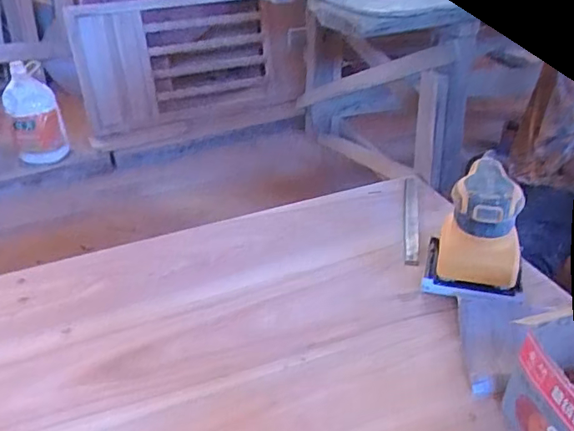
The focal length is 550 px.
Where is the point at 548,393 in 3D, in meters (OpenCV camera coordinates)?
(0.206, 0.140, 0.430)

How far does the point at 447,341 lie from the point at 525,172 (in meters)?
0.706

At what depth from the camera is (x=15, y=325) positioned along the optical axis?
2.113 ft

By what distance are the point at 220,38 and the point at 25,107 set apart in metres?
0.847

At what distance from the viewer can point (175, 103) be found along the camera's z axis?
8.449 ft

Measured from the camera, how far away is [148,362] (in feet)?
1.911

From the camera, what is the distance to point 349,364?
0.566 meters

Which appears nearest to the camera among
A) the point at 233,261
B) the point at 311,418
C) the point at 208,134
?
the point at 311,418

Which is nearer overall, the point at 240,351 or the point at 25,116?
the point at 240,351

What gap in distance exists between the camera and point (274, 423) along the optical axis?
514 mm

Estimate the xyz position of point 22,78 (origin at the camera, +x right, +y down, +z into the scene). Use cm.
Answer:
(-103.6, -53.3, 213.3)

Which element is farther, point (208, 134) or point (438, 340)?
point (208, 134)

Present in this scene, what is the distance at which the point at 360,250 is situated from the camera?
0.737 metres

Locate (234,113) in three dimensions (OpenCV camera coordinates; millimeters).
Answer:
(-229, -442, 2361)

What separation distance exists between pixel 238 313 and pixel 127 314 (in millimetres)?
135

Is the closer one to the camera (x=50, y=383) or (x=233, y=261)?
(x=50, y=383)

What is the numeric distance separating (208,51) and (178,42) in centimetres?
13.4

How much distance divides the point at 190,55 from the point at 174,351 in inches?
79.97

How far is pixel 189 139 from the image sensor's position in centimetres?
229.7

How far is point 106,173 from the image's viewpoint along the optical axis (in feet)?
7.249

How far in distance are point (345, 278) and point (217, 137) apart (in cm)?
164.8

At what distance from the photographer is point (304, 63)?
189.5 cm

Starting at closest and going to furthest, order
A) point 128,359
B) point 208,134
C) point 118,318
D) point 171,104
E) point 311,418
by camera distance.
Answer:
point 311,418, point 128,359, point 118,318, point 208,134, point 171,104
